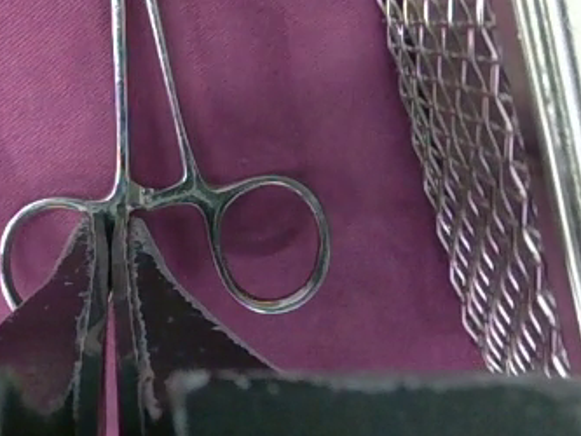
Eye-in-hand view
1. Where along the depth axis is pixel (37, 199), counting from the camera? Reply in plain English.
The distance from the camera to pixel (37, 199) is 14.9 cm.
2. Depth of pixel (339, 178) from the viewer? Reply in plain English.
Looking through the camera, pixel (339, 178) is about 16.5 cm away.
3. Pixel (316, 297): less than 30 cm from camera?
Yes.
